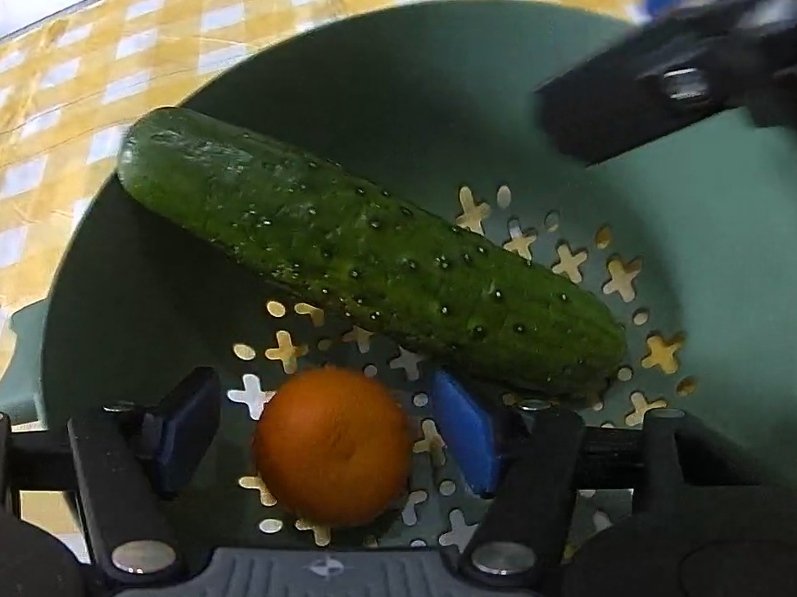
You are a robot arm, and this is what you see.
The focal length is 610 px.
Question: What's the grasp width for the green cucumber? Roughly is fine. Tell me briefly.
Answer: Something like 4 cm.

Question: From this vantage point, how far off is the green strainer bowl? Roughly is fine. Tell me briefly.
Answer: Depth: 21 cm.

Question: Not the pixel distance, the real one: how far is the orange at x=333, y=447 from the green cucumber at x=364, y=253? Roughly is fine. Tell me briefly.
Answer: approx 5 cm

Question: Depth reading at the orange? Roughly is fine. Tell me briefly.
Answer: 15 cm from the camera.

